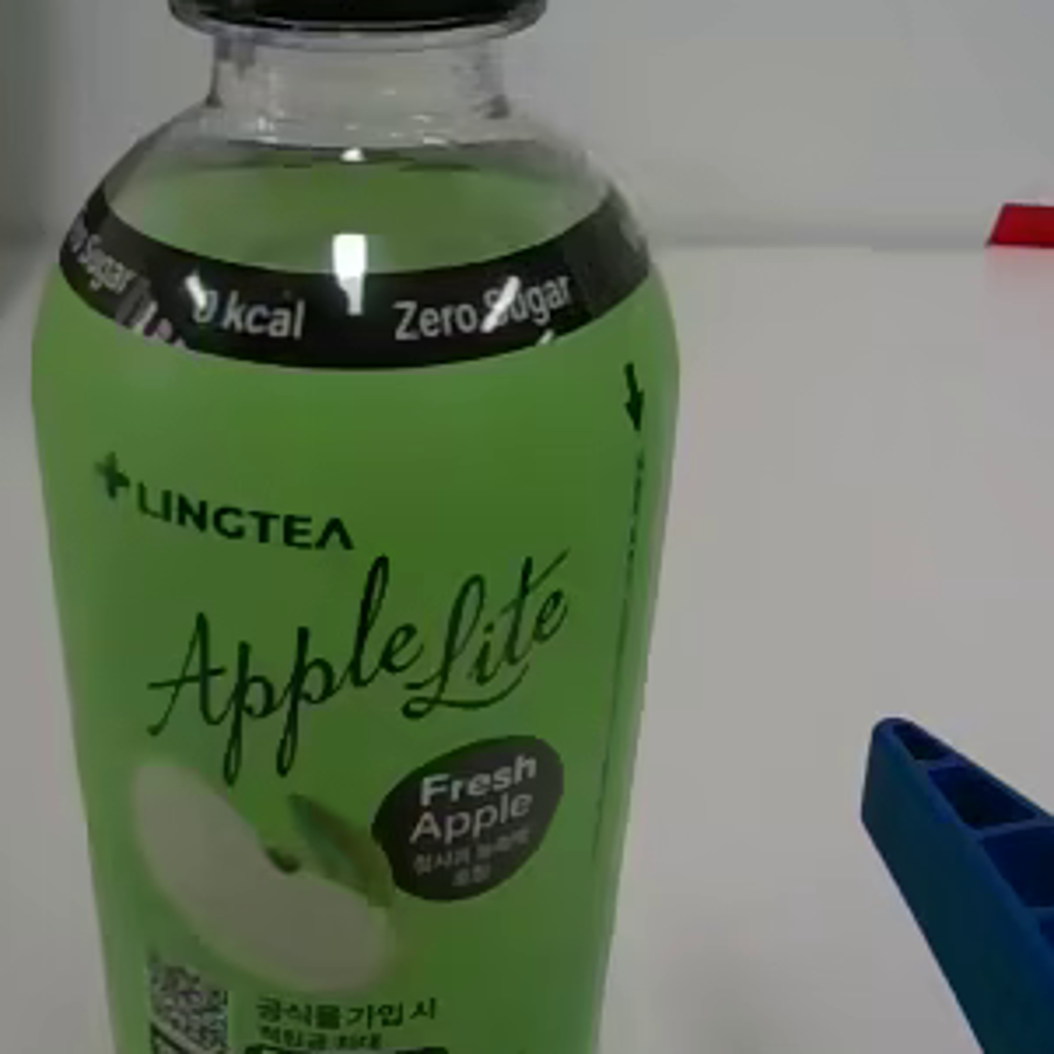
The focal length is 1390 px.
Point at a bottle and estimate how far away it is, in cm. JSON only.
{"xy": [358, 449], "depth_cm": 10.5}
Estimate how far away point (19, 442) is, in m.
0.414
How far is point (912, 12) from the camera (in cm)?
51.3
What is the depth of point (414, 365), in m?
0.105
